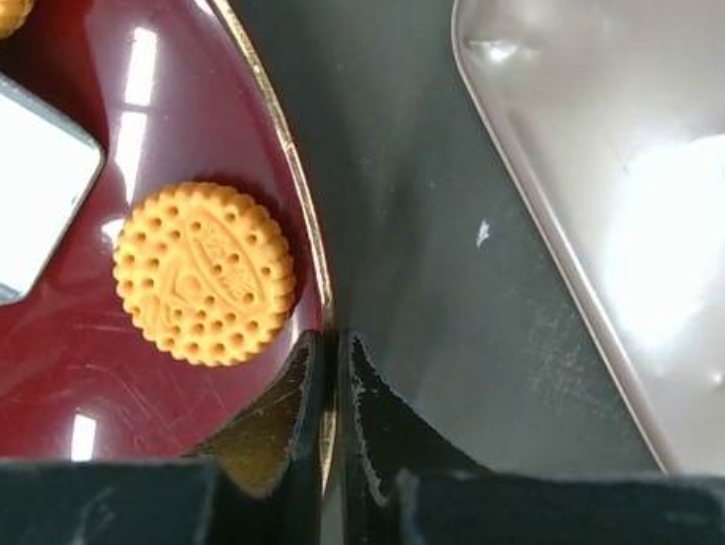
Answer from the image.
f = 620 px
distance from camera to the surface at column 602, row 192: 14.4 cm
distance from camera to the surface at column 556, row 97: 14.0 cm
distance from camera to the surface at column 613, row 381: 15.9 cm
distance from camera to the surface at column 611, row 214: 14.5 cm
